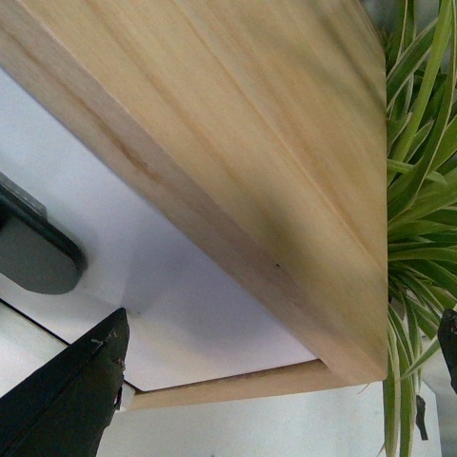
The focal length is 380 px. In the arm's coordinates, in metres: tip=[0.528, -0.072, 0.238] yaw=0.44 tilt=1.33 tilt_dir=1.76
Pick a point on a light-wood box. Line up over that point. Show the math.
Light-wood box: pixel (254, 162)
Going straight down, the gripper lands at: (275, 318)
Gap right in the picture ≈ -0.033 m
Gap up in the picture ≈ 0.016 m
Picture right, in the arm's axes = (cos(yaw), sin(yaw)) = (cos(0.44), sin(0.44)) = (0.905, 0.426)
Picture up, in the arm's axes = (-sin(yaw), cos(yaw)) = (-0.426, 0.905)
Move = gap right × picture right + gap up × picture up = -0.033 × (0.905, 0.426) + 0.016 × (-0.426, 0.905) = (-0.037, 0.000) m
New position = tip + move = (0.528, -0.072) + (-0.037, 0.000) = (0.491, -0.072) m
Length of the move = √((-0.037)² + 0.000²) = 0.037 m
Lined up to begin with (within 0.02 m)? 0.037 ≥ 0.02, so no
